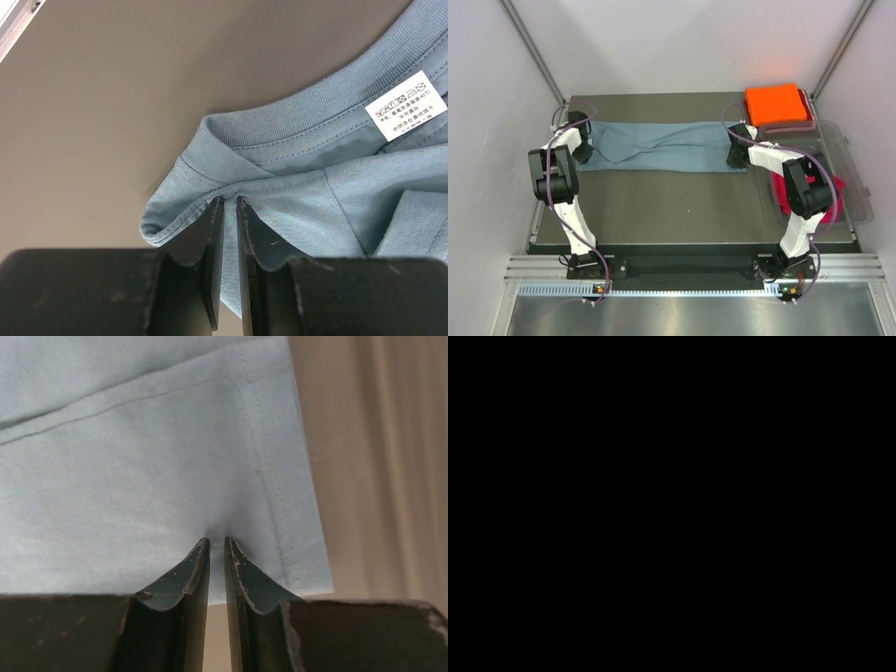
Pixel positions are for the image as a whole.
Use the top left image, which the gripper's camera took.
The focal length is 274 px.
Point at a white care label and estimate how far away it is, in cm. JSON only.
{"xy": [407, 105], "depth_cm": 11.5}
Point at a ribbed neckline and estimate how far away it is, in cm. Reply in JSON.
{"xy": [308, 119], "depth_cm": 13.0}
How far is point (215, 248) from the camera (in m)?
0.09
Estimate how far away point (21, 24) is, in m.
0.13
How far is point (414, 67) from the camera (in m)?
0.12
